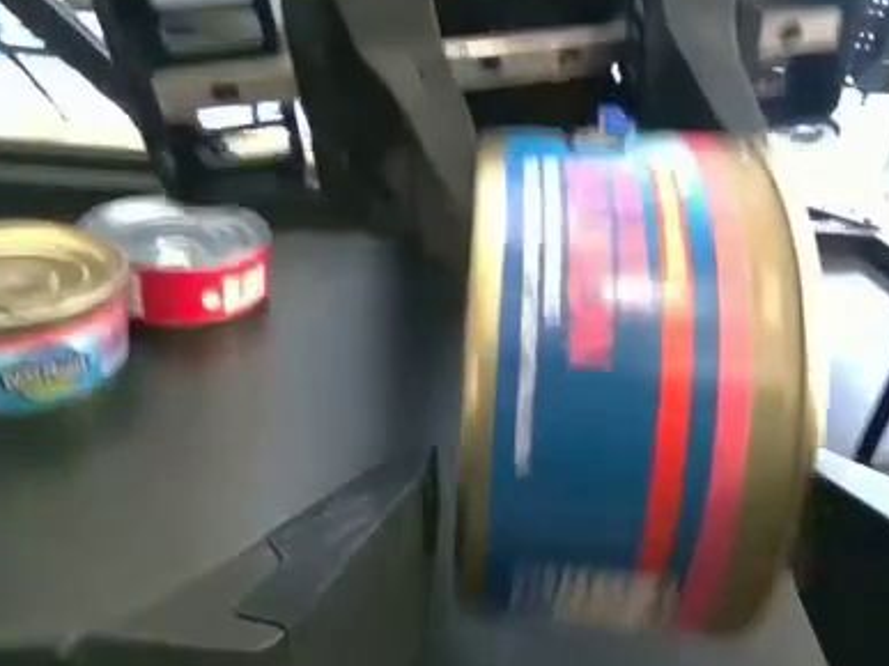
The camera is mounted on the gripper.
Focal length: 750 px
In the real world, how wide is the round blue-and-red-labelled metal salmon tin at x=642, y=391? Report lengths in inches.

1.7 in.

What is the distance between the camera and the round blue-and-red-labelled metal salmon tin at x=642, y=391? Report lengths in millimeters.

90 mm.

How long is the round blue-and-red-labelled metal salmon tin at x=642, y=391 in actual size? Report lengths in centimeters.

7.0 cm.

